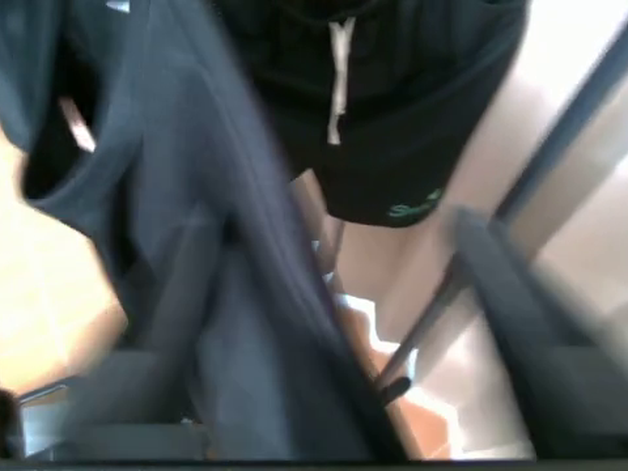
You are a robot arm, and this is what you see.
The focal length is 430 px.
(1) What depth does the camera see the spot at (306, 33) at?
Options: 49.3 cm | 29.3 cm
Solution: 49.3 cm
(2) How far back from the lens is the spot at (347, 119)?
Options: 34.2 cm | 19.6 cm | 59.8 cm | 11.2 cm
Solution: 59.8 cm
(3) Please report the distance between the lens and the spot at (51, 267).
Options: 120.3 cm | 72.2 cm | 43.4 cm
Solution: 120.3 cm
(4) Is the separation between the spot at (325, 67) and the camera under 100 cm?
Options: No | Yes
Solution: Yes
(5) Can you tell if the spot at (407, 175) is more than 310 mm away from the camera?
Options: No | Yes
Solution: Yes
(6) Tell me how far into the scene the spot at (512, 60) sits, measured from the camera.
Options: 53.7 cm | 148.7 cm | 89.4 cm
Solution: 53.7 cm
